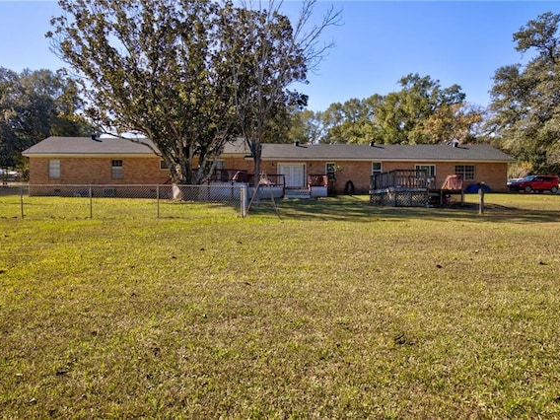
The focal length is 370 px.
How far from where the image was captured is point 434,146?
30.5 m

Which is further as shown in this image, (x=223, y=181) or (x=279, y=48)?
(x=223, y=181)

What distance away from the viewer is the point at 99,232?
28.9ft

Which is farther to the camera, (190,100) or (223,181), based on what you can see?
(223,181)

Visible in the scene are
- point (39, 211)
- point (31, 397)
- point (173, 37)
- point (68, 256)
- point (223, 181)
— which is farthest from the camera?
point (223, 181)

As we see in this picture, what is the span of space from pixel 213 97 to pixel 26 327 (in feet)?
53.1

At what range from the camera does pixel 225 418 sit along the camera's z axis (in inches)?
87.6

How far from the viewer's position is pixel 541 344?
3.18 meters

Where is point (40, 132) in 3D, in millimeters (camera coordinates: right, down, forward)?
(-27118, -8778, 41466)

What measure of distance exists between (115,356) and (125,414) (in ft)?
2.45

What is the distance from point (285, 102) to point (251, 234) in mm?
13535

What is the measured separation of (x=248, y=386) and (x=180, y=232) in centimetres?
694

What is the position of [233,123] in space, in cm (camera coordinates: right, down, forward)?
(-249, -457, 1952)

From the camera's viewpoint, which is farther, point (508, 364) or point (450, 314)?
point (450, 314)

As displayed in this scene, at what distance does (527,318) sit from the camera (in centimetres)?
373

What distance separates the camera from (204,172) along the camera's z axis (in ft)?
70.0

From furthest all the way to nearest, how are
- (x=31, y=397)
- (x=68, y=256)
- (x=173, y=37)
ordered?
(x=173, y=37) → (x=68, y=256) → (x=31, y=397)

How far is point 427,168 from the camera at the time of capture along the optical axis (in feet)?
91.1

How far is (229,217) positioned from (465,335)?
9.51 m

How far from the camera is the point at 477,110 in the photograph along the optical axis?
44075 mm

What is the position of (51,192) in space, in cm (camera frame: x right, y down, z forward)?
(-1525, -115, 2444)

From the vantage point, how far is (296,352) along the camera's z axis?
300 centimetres

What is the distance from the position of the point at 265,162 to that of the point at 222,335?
23.6 m
